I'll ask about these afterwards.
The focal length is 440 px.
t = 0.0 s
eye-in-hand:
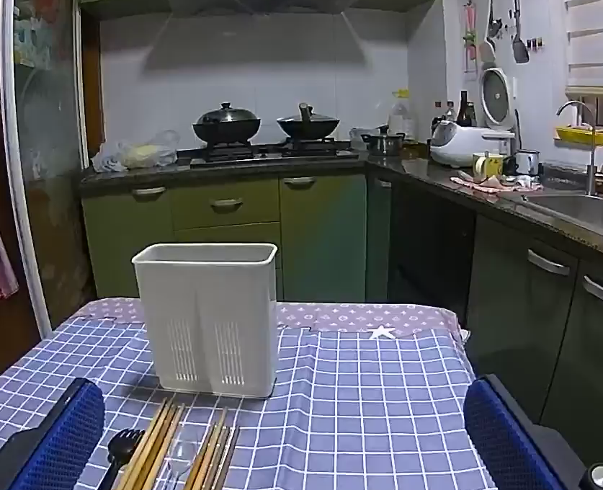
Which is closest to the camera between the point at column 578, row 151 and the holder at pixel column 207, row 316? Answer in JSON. {"result": "holder at pixel column 207, row 316"}
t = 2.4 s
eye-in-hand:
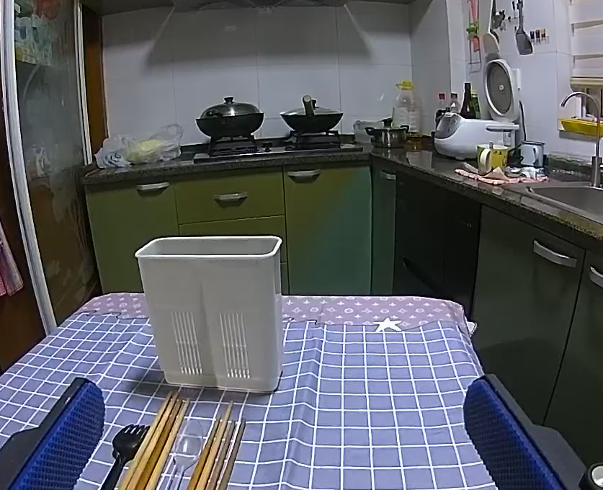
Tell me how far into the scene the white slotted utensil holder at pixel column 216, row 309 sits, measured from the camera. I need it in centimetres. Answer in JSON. {"result_cm": 43.4}
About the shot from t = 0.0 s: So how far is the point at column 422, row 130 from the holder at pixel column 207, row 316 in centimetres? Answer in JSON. {"result_cm": 217.5}
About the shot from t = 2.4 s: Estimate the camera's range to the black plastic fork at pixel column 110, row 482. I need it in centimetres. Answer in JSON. {"result_cm": 32.3}
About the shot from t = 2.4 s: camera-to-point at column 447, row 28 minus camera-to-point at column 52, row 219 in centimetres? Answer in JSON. {"result_cm": 49.9}
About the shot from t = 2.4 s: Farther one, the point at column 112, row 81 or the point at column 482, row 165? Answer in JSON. {"result": "point at column 112, row 81"}
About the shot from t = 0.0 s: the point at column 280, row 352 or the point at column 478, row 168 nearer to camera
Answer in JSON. {"result": "point at column 280, row 352"}
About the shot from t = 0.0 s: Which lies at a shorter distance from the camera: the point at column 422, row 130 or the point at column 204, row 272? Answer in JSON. {"result": "point at column 204, row 272"}
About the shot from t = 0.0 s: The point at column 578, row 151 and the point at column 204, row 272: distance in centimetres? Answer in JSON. {"result_cm": 148.2}
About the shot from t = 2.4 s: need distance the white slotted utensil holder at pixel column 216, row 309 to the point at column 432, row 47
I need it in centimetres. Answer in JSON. {"result_cm": 218.7}
